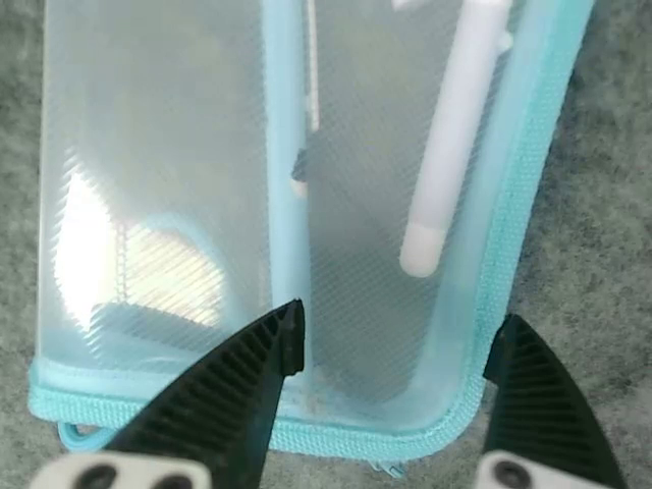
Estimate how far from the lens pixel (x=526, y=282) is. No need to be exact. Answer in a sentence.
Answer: The distance between the lens and pixel (x=526, y=282) is 6 inches.
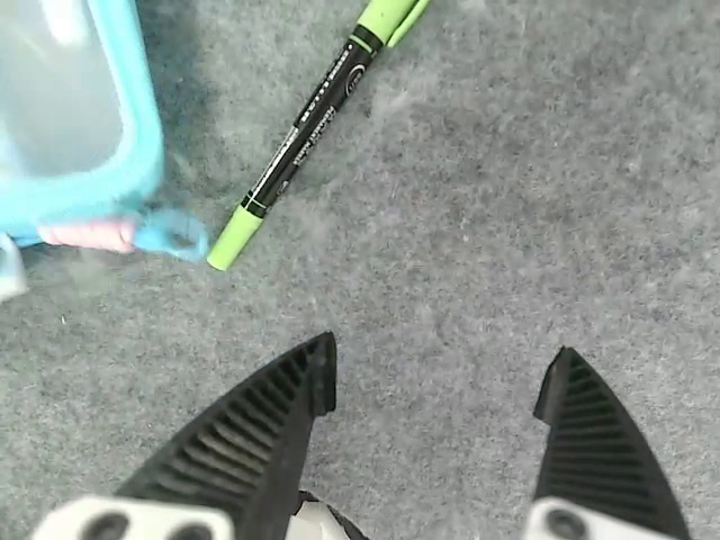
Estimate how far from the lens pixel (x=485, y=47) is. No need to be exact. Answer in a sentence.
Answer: The distance between the lens and pixel (x=485, y=47) is 7 inches.
